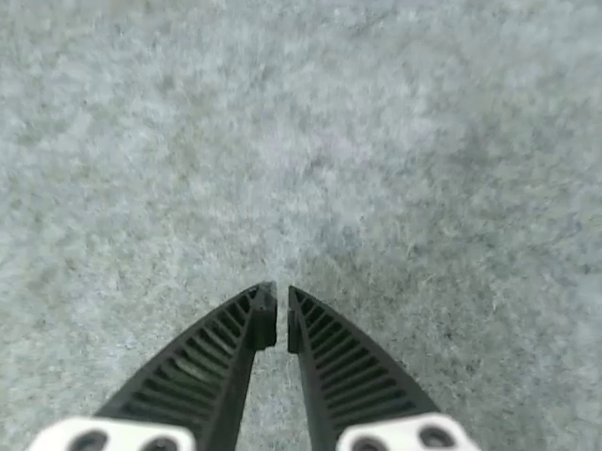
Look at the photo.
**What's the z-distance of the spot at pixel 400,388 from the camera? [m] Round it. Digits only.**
0.09

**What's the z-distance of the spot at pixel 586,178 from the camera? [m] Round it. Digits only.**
0.17

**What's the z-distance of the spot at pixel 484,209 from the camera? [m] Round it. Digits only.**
0.17

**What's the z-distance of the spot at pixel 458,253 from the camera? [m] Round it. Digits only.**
0.16

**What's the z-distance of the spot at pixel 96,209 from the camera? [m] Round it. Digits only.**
0.17

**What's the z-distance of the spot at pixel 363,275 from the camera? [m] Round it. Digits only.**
0.16

